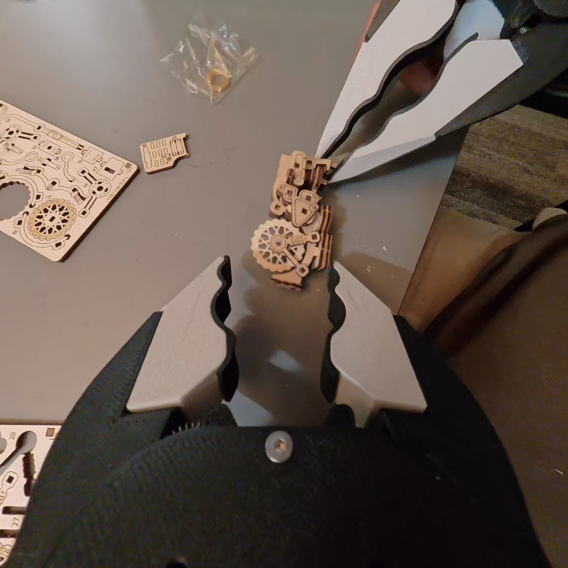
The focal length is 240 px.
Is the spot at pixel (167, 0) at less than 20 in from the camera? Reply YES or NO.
YES
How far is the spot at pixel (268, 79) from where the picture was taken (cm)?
About 21.0 cm
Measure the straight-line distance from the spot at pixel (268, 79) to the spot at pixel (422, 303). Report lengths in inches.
About 9.2 in
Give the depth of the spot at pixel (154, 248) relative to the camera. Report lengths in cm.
About 16.8 cm
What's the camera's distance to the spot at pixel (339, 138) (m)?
About 0.147 m
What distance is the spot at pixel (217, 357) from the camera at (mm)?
About 74 mm
